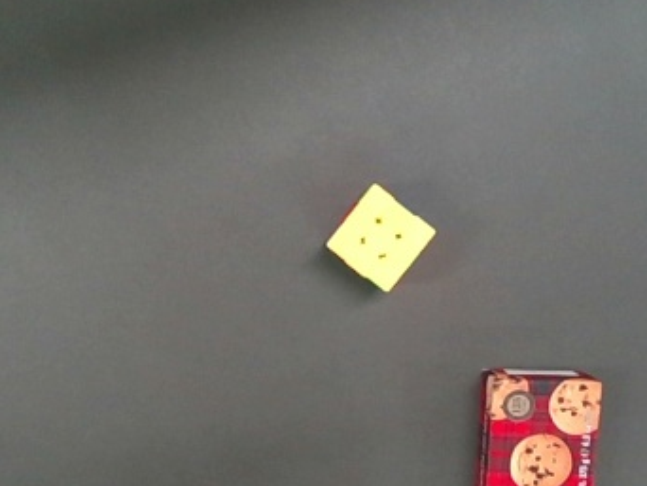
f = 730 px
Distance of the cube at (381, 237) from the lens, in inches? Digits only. 20.5
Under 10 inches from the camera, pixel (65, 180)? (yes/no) no
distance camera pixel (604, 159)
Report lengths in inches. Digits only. 22.9
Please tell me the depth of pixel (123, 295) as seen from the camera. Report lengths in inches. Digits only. 22.4
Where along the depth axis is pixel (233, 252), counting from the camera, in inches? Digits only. 22.5
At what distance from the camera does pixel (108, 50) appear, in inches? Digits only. 22.1
